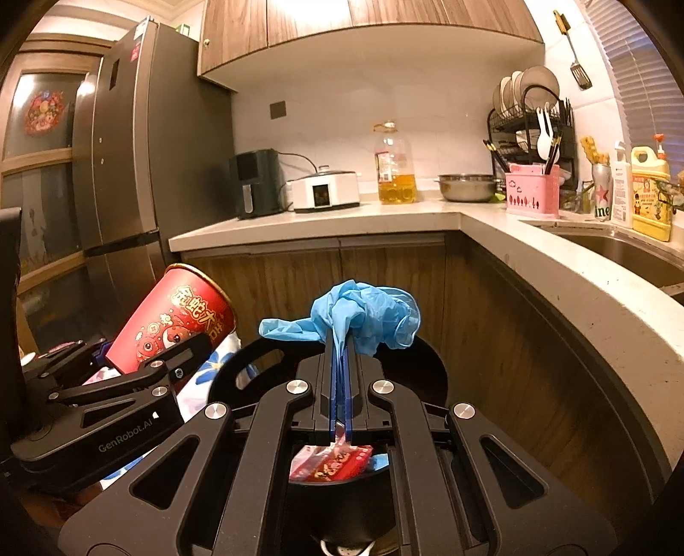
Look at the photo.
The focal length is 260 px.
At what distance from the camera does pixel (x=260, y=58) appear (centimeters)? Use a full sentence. The estimated depth of pixel (x=260, y=58) from the camera is 78.9 cm.
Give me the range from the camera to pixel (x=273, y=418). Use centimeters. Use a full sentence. From the viewpoint of this photo, pixel (x=273, y=418) is 6.7 cm away.
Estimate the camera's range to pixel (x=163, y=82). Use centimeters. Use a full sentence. The range from the camera to pixel (x=163, y=82) is 62.7 cm.
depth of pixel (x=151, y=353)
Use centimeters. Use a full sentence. The distance from the camera to pixel (x=151, y=353) is 11.1 cm.
